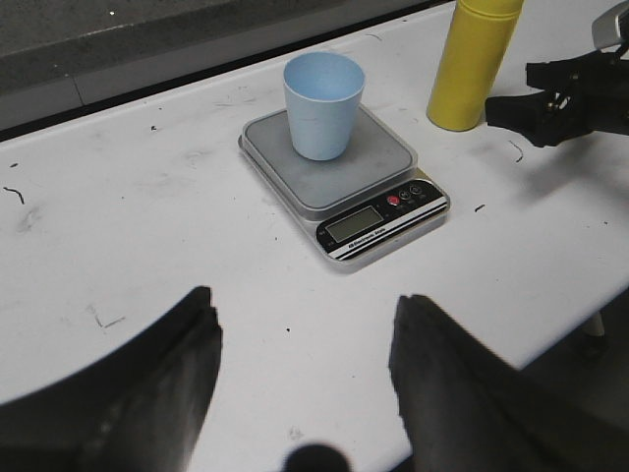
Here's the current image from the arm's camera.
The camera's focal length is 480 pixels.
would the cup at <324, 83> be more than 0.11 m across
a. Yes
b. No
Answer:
b
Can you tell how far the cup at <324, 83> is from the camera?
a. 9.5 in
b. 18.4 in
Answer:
b
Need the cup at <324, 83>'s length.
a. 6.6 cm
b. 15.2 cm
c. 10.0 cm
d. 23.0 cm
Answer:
c
